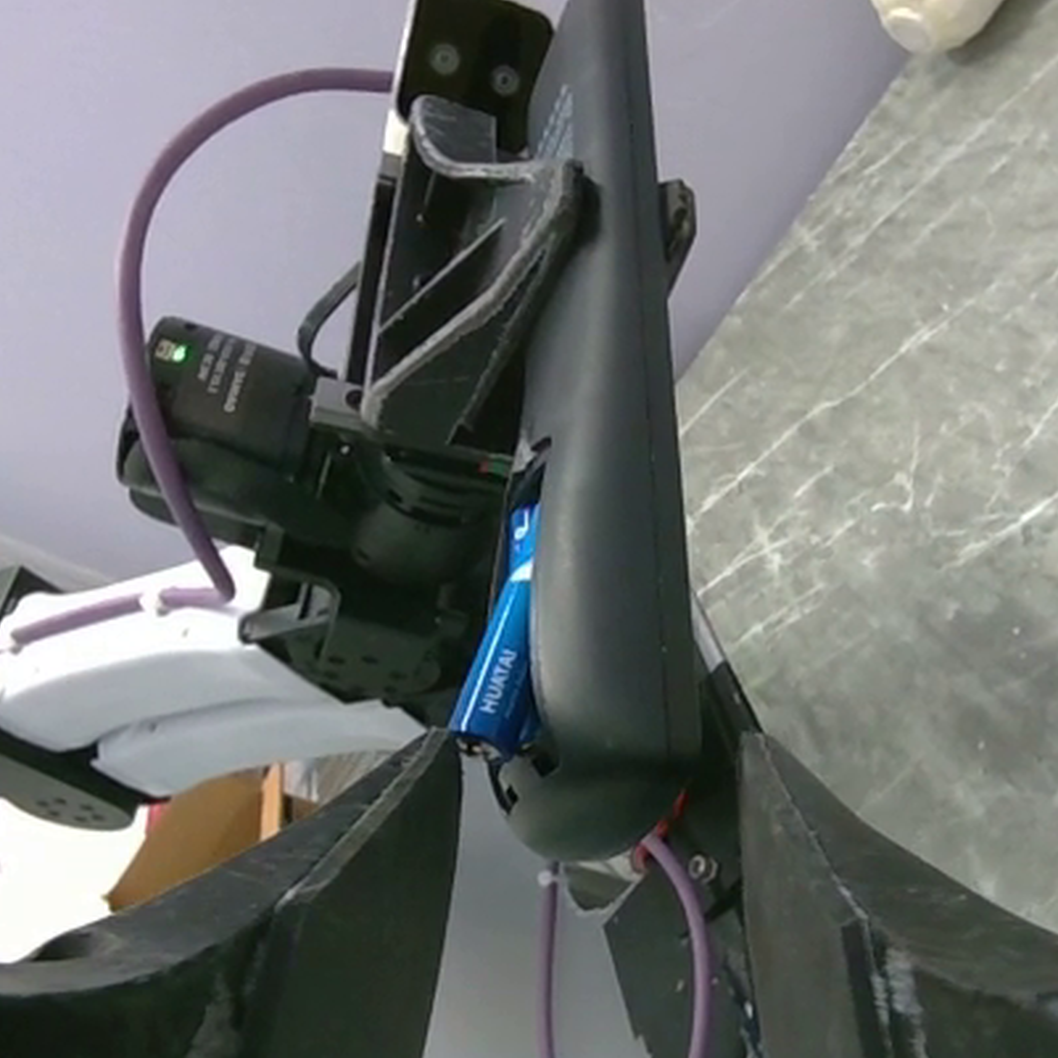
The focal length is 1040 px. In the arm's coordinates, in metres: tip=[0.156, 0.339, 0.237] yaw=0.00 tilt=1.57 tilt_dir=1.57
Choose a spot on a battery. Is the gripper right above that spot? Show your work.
Battery: pixel (494, 703)
Where the gripper would land: (596, 753)
Gap right in the image ~ -0.004 m
Gap up in the image ~ 0.005 m
Image right, in the arm's axes = (cos(yaw), sin(yaw)) = (cos(0.00), sin(0.00)) = (1.000, 0.000)
Image up, in the arm's axes = (-sin(yaw), cos(yaw)) = (0.000, 1.000)
Move = gap right * image right + gap up * image up = -0.004 * (1.000, 0.000) + 0.005 * (0.000, 1.000) = (-0.004, 0.005) m
Goal = tip + move = (0.156, 0.339) + (-0.004, 0.005) = (0.152, 0.344) m
Distance to move = sqrt((-0.004)**2 + 0.005**2) = 0.006 m
Lined up (within 0.02 m)? 0.006 < 0.02, so yes
